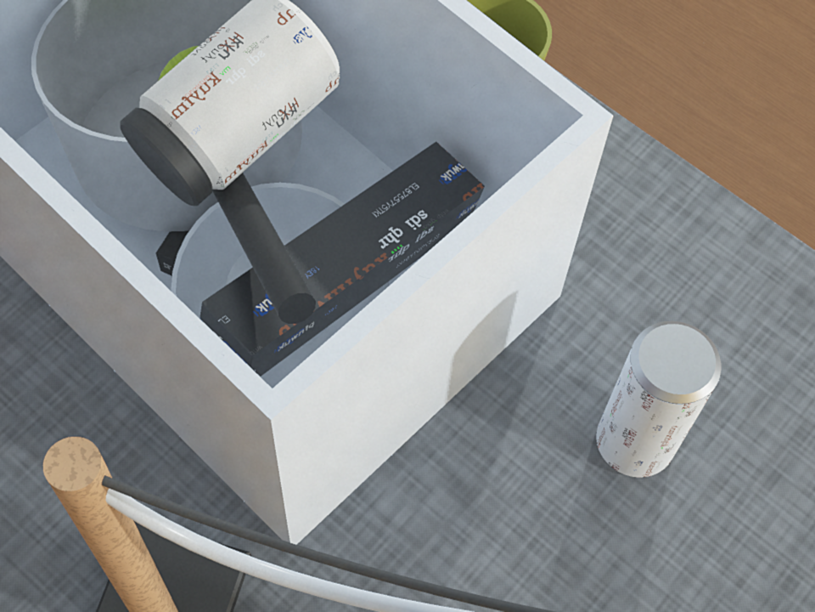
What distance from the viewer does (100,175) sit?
0.87 metres

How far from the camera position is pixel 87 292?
0.79m

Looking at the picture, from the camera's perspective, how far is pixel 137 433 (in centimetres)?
88.2

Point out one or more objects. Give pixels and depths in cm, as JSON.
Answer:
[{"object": "can", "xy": [657, 398], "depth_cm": 76.4}, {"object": "box", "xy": [348, 256], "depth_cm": 80.5}]

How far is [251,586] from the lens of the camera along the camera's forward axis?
838 mm

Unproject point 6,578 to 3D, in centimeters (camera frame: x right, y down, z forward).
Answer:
(-25.3, 17.1, 83.5)

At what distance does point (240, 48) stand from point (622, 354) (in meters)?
0.34

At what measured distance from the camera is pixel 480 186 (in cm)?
85.4

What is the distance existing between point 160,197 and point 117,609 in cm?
26.4

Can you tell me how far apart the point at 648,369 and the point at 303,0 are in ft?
1.15

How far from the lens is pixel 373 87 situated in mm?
911

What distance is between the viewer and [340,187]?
0.97m

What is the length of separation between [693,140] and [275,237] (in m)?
1.23

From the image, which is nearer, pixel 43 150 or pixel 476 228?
pixel 476 228

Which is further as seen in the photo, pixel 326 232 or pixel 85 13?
pixel 85 13

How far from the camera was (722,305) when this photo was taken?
3.082 ft

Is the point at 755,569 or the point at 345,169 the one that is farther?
the point at 345,169

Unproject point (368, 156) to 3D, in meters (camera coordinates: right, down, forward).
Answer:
(-0.029, -0.110, 0.983)
